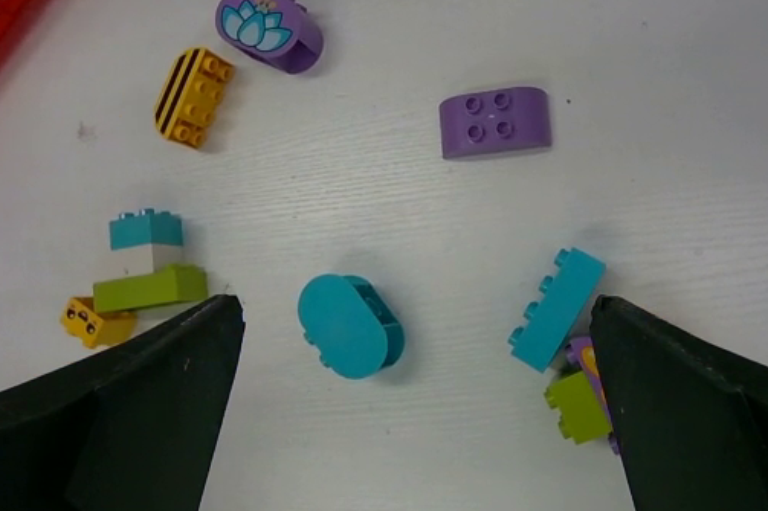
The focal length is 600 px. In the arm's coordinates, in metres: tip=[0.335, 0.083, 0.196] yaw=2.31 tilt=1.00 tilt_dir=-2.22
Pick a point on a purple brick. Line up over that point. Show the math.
Purple brick: at (495, 121)
Going straight down, the gripper lands at: (514, 301)
Error right in the image ~ -0.007 m
Error up in the image ~ 0.098 m
Image right, in the arm's axes = (cos(yaw), sin(yaw)) = (cos(2.31), sin(2.31)) = (-0.674, 0.739)
Image up, in the arm's axes = (-sin(yaw), cos(yaw)) = (-0.739, -0.674)
Move = error right * image right + error up * image up = -0.007 * (-0.674, 0.739) + 0.098 * (-0.739, -0.674) = (-0.068, -0.071) m
Goal = tip + move = (0.335, 0.083) + (-0.068, -0.071) = (0.267, 0.012) m
Length of the move = sqrt((-0.068)**2 + (-0.071)**2) = 0.098 m
Lined up before moving (within 0.02 m)? 0.098 >= 0.02, so no
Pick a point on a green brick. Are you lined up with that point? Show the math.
Green brick: at (579, 404)
Going straight down, the gripper lands at: (514, 301)
Error right in the image ~ 0.034 m
Error up in the image ~ -0.050 m
Image right, in the arm's axes = (cos(yaw), sin(yaw)) = (cos(2.31), sin(2.31)) = (-0.674, 0.739)
Image up, in the arm's axes = (-sin(yaw), cos(yaw)) = (-0.739, -0.674)
Move = error right * image right + error up * image up = 0.034 * (-0.674, 0.739) + (-0.050) * (-0.739, -0.674) = (0.014, 0.059) m
Goal = tip + move = (0.335, 0.083) + (0.014, 0.059) = (0.349, 0.142) m
Length of the move = sqrt(0.014**2 + 0.059**2) = 0.061 m
Lined up (within 0.02 m)? 0.061 >= 0.02, so no
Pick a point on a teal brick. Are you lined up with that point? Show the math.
Teal brick: at (556, 307)
Going straight down, the gripper lands at: (514, 301)
Error right in the image ~ 0.024 m
Error up in the image ~ -0.003 m
Image right, in the arm's axes = (cos(yaw), sin(yaw)) = (cos(2.31), sin(2.31)) = (-0.674, 0.739)
Image up, in the arm's axes = (-sin(yaw), cos(yaw)) = (-0.739, -0.674)
Move = error right * image right + error up * image up = 0.024 * (-0.674, 0.739) + (-0.003) * (-0.739, -0.674) = (-0.014, 0.020) m
Goal = tip + move = (0.335, 0.083) + (-0.014, 0.020) = (0.321, 0.103) m
Length of the move = sqrt((-0.014)**2 + 0.020**2) = 0.024 m
Lined up (within 0.02 m)? 0.024 >= 0.02, so no
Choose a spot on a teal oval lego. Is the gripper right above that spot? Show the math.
Teal oval lego: at (350, 324)
Going straight down, the gripper lands at: (514, 301)
Error right in the image ~ -0.086 m
Error up in the image ~ -0.012 m
Image right, in the arm's axes = (cos(yaw), sin(yaw)) = (cos(2.31), sin(2.31)) = (-0.674, 0.739)
Image up, in the arm's axes = (-sin(yaw), cos(yaw)) = (-0.739, -0.674)
Move = error right * image right + error up * image up = -0.086 * (-0.674, 0.739) + (-0.012) * (-0.739, -0.674) = (0.067, -0.055) m
Goal = tip + move = (0.335, 0.083) + (0.067, -0.055) = (0.402, 0.028) m
Length of the move = sqrt(0.067**2 + (-0.055)**2) = 0.087 m
Lined up (within 0.02 m)? 0.087 >= 0.02, so no
